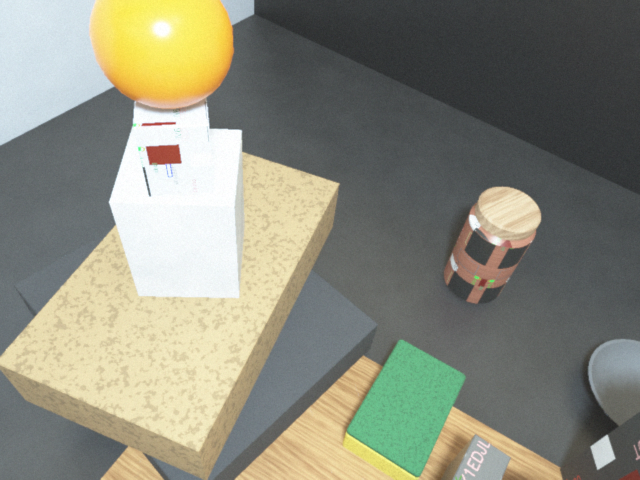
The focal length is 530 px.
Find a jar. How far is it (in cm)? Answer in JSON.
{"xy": [491, 244], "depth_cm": 46.9}
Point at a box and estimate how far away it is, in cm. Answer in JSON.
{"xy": [174, 149], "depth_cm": 28.9}
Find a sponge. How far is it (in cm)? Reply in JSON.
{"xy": [404, 412], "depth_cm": 42.1}
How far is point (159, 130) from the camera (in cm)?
27.8
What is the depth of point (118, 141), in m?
0.653
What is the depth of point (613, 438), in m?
0.370
